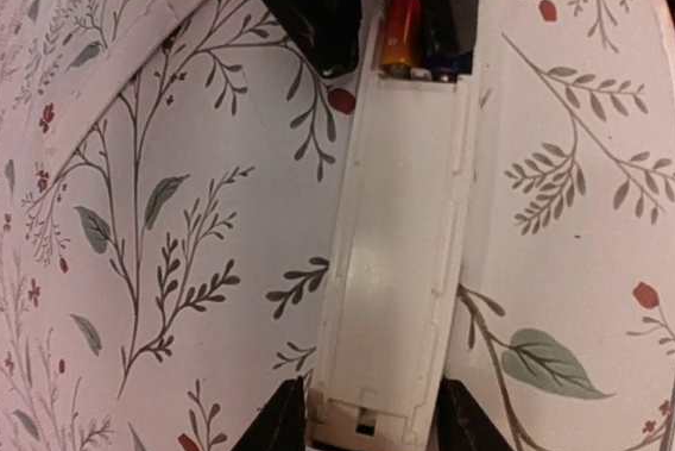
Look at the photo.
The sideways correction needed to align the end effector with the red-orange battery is 0.007 meters to the right.
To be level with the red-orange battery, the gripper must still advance 0.037 meters.
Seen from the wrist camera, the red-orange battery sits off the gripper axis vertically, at 0.079 meters up.
